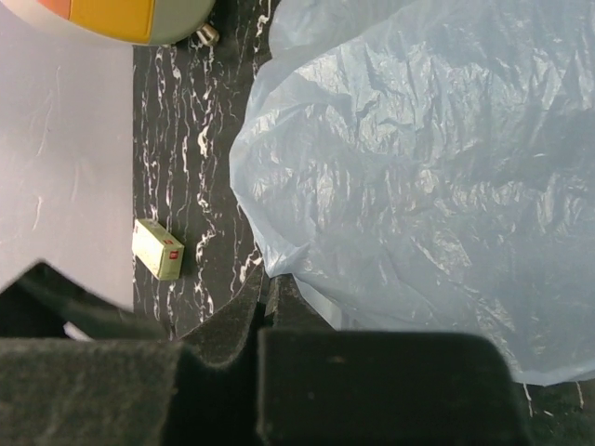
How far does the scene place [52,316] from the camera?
0.287 meters

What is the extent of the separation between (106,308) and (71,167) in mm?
538

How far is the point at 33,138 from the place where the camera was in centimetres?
67.9

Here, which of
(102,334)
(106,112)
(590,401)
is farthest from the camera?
(106,112)

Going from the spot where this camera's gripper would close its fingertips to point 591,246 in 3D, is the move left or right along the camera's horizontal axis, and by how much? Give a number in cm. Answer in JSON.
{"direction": "right", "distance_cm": 13.4}

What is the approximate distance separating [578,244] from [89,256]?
2.513ft

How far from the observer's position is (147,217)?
2.252 ft

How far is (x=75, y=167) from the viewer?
72.3 cm

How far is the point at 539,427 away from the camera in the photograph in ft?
0.809

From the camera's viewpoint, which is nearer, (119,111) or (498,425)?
(498,425)

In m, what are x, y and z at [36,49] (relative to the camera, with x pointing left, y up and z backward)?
(0.445, 0.296, -0.677)

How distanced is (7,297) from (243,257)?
0.247 m

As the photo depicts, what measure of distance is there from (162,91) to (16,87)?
0.253 m

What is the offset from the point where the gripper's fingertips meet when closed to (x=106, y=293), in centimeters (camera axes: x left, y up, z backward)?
(35.7, -11.6, -61.5)

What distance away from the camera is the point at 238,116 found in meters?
0.484

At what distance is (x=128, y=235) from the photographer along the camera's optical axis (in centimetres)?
77.3

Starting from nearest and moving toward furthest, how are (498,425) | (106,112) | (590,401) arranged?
(498,425), (590,401), (106,112)

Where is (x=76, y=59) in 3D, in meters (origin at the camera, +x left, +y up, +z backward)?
(0.399, 0.296, -0.719)

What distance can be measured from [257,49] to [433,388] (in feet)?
1.560

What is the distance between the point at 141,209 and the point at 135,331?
47.1 centimetres

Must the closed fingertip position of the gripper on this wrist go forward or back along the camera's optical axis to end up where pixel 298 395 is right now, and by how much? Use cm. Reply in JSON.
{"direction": "back", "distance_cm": 11.9}

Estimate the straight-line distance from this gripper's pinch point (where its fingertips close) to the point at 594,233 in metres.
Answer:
0.138

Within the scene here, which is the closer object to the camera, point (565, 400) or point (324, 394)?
point (324, 394)

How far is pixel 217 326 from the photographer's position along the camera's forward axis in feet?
0.286

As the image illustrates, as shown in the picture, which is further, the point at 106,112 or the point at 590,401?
the point at 106,112

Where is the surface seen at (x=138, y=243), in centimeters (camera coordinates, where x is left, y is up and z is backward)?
(25.1, -3.3, -62.8)

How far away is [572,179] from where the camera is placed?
17.4 centimetres
